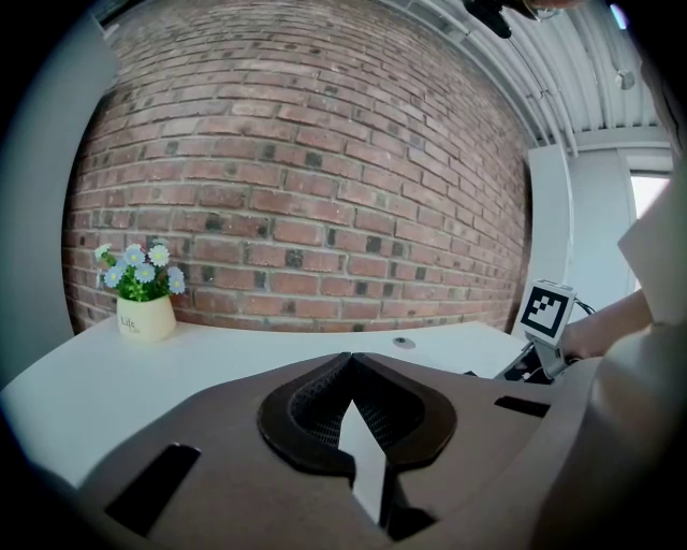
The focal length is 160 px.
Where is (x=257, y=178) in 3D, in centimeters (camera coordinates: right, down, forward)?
(-19.7, -20.7, 29.4)

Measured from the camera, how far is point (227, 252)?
0.990 feet

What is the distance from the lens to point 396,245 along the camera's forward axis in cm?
43.3

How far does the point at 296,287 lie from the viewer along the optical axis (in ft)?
1.197

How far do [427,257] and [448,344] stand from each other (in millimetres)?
263

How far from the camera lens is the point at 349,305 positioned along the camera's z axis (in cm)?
41.6

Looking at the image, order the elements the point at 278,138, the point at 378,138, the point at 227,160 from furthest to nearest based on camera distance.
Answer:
the point at 378,138
the point at 278,138
the point at 227,160

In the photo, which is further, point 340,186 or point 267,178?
point 340,186

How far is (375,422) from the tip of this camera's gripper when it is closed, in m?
0.049

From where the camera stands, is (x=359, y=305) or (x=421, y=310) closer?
(x=359, y=305)

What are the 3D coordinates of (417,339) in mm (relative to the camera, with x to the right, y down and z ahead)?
(184, 176, 402)

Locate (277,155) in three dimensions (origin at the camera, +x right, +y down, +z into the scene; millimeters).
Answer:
(-157, -265, 296)

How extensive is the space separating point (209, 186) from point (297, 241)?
236 millimetres

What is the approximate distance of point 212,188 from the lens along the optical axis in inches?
10.42

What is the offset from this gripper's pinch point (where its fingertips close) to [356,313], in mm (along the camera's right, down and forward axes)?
(15, 49, 317)

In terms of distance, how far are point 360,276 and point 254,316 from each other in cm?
27.3

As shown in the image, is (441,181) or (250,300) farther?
(441,181)

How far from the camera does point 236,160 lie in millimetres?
270

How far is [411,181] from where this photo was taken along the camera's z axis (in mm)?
412

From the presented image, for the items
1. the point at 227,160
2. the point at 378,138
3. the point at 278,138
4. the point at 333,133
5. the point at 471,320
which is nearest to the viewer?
the point at 227,160

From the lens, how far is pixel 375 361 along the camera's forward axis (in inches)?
3.59

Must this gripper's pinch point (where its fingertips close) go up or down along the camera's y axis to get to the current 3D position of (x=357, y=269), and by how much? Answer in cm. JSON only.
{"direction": "up", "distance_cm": 6.8}

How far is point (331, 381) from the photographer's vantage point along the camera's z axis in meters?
0.080

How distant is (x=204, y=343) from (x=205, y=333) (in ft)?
0.119

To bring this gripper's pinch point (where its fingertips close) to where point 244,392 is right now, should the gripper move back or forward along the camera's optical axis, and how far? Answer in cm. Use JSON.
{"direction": "back", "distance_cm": 5.5}

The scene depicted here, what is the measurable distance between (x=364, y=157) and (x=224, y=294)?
469 millimetres

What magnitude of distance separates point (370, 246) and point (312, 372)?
36.0 cm
